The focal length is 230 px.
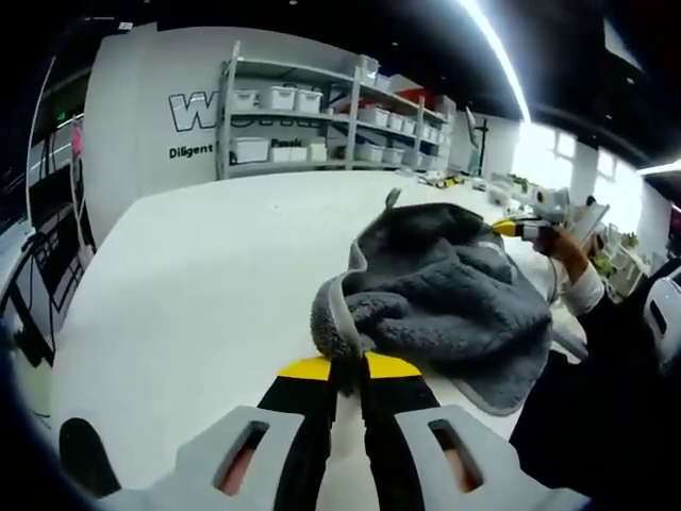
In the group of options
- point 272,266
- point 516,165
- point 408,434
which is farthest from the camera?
point 516,165

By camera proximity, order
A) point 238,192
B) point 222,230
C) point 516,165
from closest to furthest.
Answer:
point 222,230 < point 238,192 < point 516,165

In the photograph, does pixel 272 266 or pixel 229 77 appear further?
pixel 229 77

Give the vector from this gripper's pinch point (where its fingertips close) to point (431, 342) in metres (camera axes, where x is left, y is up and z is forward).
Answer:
(-0.069, -0.017, 0.029)

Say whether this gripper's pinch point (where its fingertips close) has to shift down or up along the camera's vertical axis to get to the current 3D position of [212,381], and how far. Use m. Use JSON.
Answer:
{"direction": "down", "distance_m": 0.050}

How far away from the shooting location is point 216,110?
6.094ft

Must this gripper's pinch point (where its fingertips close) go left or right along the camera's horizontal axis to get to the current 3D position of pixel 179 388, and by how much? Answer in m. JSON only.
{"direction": "left", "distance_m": 0.129}

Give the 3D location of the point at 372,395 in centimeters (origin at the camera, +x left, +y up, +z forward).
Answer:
(-1.0, -5.1, 7.0)

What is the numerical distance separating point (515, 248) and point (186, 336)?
0.654 metres

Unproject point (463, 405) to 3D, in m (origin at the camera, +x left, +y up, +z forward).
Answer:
(-0.094, -0.119, 0.130)

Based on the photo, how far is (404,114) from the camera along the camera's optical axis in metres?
3.683

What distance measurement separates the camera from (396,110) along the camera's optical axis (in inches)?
137.64

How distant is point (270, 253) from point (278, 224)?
0.127 metres

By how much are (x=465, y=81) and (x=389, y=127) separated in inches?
85.83

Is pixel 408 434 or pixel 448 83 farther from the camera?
pixel 448 83

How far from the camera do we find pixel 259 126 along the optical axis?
2297mm

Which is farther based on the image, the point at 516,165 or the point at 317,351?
the point at 516,165

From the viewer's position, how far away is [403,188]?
0.945 m

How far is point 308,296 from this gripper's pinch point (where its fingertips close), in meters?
0.128

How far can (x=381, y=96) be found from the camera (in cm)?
273.1

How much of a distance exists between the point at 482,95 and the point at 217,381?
220.94 inches

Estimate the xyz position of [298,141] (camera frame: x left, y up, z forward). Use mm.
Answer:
(621, 1522, 2731)

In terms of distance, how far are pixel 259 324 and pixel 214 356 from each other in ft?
0.185

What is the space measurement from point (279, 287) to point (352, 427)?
0.582 feet

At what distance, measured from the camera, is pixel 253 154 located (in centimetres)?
210.4

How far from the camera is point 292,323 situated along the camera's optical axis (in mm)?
208

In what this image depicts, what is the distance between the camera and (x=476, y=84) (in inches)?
111.97
